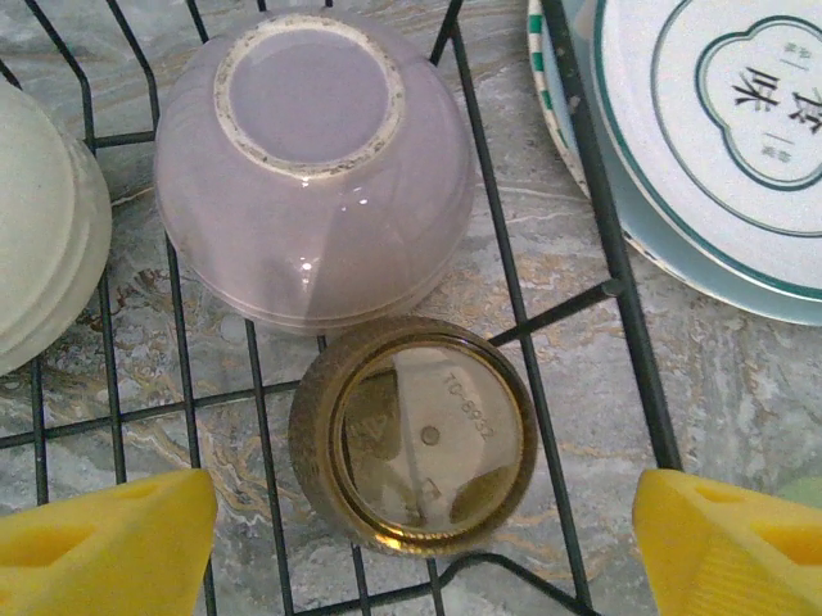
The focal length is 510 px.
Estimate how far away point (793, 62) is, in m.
0.24
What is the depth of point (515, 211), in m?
0.23
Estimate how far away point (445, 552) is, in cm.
10.8
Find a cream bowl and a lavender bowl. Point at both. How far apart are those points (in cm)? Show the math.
Cream bowl: at (45, 231), depth ~ 15.6 cm
Lavender bowl: at (315, 161), depth ~ 13.3 cm
Offset in the image plane ~ 9.1 cm
Depth offset = 15.6 - 13.3 = 2.3 cm
Straight-line distance = sqrt(offset in the image plane**2 + depth offset**2) = sqrt(9.1**2 + 2.3**2) = 9.4 cm
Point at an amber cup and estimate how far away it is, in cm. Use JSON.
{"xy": [414, 436], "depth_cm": 10.9}
